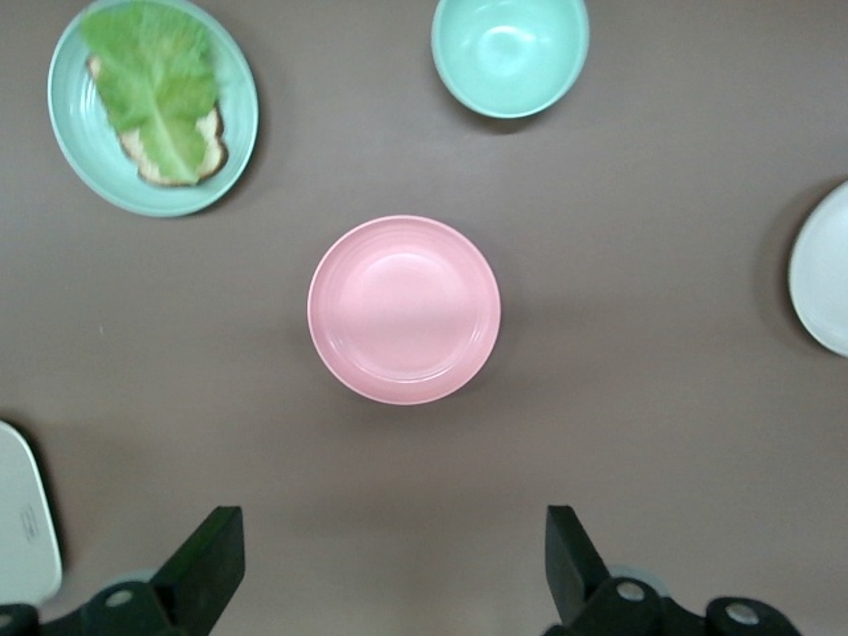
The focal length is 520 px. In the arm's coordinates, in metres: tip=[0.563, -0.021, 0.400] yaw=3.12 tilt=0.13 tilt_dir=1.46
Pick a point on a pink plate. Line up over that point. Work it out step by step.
Pink plate: at (404, 298)
Spot straight below the gripper: (422, 304)
Offset right in the picture ≈ -0.018 m
Offset up in the picture ≈ 0.006 m
Picture right, in the arm's axes = (cos(yaw), sin(yaw)) = (cos(3.12), sin(3.12)) = (-1.000, 0.022)
Picture up, in the arm's axes = (-sin(yaw), cos(yaw)) = (-0.022, -1.000)
Move = offset right × picture right + offset up × picture up = -0.018 × (-1.000, 0.022) + 0.006 × (-0.022, -1.000) = (0.018, -0.006) m
New position = tip + move = (0.563, -0.021) + (0.018, -0.006) = (0.581, -0.027) m
Length of the move = √(0.018² + (-0.006)²) = 0.019 m
Already lined up (within 0.02 m)? 0.019 < 0.02, so yes
